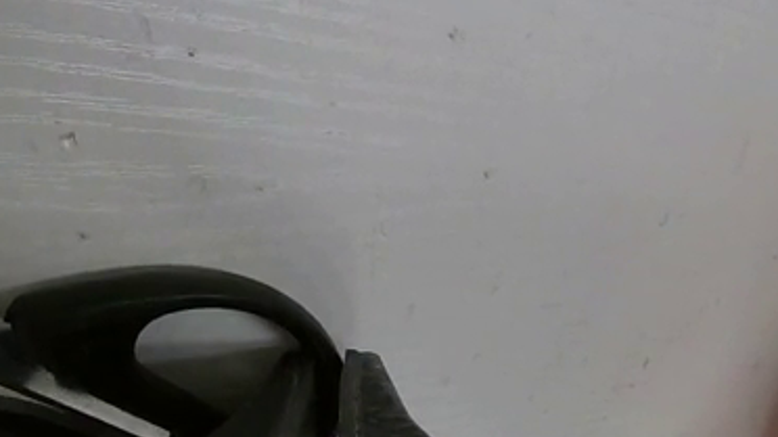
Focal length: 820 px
Would you need to slide right to line up with the black-handled scissors? Reply YES or NO.
Answer:
NO
